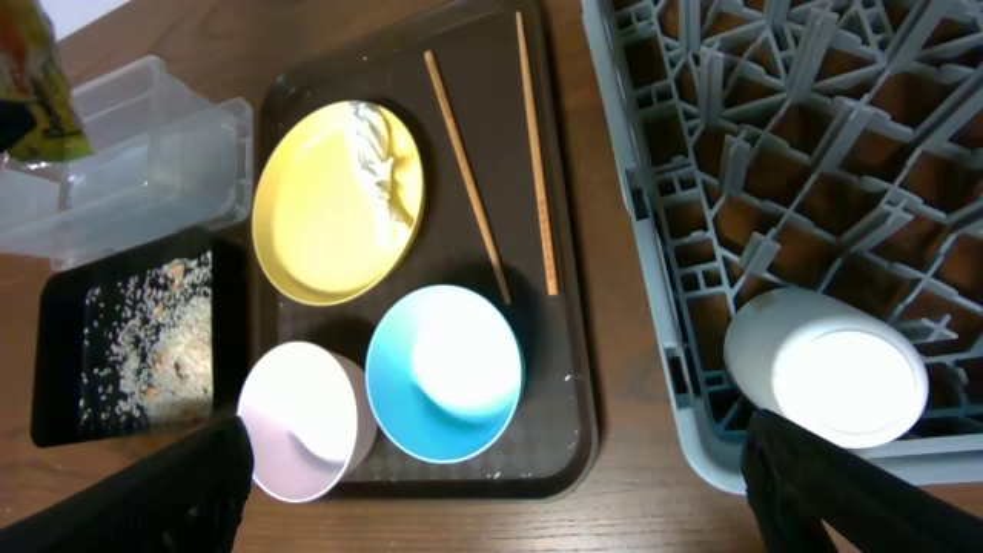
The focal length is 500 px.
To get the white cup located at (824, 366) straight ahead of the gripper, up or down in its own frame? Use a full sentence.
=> In the gripper's own frame, pointing straight at the white cup located at (824, 366) requires the gripper to move down.
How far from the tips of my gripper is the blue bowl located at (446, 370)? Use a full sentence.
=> The blue bowl located at (446, 370) lies roughly 291 millimetres from the fingertips.
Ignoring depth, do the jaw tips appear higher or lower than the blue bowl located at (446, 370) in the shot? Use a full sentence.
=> In the shot, the jaw tips appear lower than the blue bowl located at (446, 370).
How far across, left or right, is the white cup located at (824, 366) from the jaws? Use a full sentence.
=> Measured sideways from the fingers, the position of the white cup located at (824, 366) is 141 millimetres to the right.
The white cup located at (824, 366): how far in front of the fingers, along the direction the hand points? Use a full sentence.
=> The axial distance from the jaws to the white cup located at (824, 366) is 102 millimetres.
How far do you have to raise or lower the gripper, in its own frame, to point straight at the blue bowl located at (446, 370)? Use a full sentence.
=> The up/down offset of the blue bowl located at (446, 370) from the tool axis, in the gripper's frame, is 155 millimetres down.
